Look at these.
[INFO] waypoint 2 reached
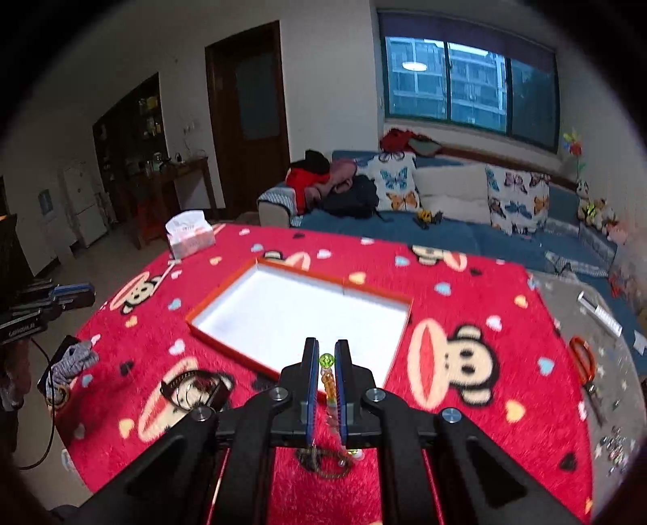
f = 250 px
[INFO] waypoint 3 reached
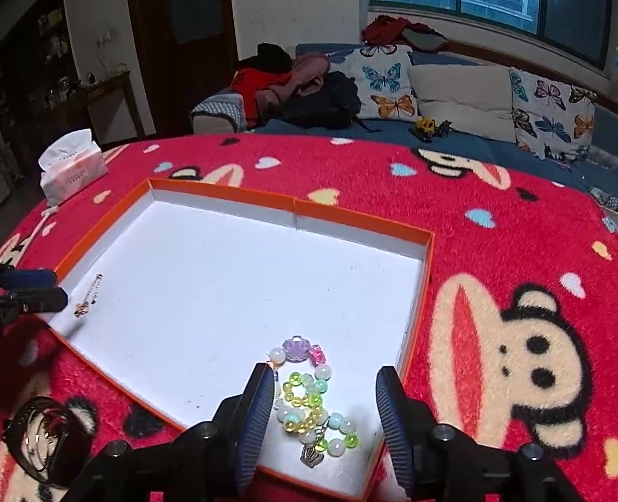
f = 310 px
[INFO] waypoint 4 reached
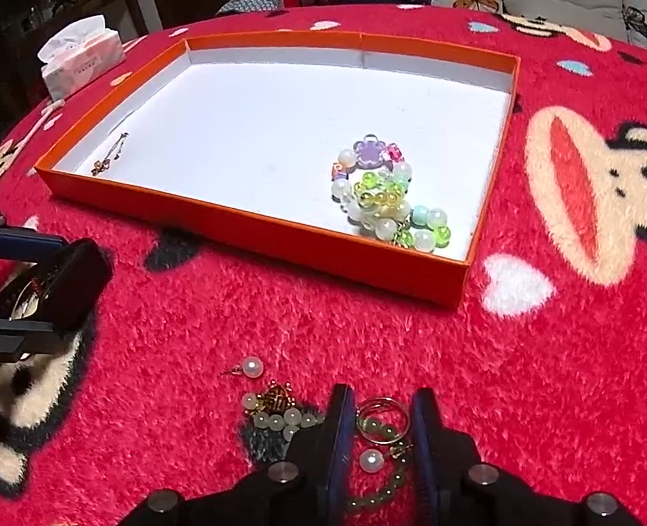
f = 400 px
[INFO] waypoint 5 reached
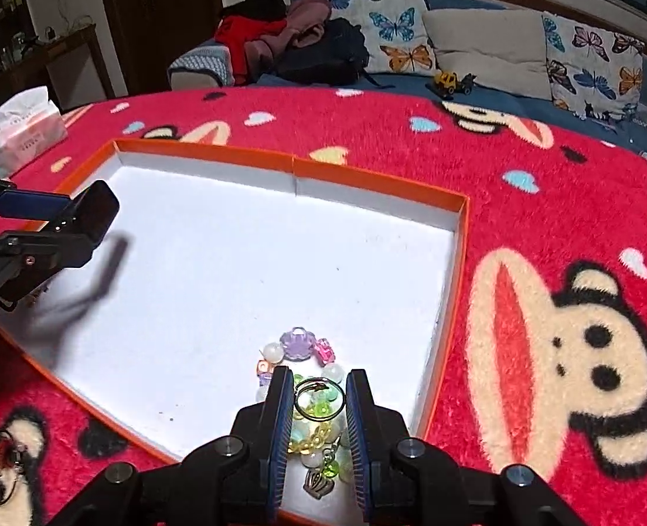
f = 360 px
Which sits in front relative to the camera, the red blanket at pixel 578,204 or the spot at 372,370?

The spot at 372,370, it seems.

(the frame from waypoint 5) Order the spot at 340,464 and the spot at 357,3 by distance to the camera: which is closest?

The spot at 340,464 is closer.

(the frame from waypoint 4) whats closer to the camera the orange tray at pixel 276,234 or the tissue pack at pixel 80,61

the orange tray

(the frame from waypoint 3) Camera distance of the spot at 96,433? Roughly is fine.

It's 14 centimeters away.

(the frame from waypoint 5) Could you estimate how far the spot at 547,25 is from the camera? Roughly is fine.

I'd say 114 centimeters.

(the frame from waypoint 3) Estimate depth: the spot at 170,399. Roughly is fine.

I'd say 16 centimeters.

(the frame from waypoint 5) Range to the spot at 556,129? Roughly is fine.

Estimated at 33 centimeters.

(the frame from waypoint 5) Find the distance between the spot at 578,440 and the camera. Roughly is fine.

The depth is 13 centimeters.

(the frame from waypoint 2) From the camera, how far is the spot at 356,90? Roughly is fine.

155 centimeters from the camera.

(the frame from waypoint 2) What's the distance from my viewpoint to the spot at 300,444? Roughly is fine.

About 6 centimeters.

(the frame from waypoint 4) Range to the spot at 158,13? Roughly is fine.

I'd estimate 202 centimeters.

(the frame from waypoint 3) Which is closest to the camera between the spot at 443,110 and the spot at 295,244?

The spot at 295,244.

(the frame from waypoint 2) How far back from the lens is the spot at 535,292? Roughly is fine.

37 centimeters from the camera.

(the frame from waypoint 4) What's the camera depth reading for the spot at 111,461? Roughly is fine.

I'd say 12 centimeters.

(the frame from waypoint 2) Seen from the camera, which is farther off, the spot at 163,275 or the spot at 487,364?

The spot at 163,275 is further.

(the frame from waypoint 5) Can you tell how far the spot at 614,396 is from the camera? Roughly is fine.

14 centimeters, roughly.

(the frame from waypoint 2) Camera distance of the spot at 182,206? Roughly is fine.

Roughly 272 centimeters from the viewpoint.

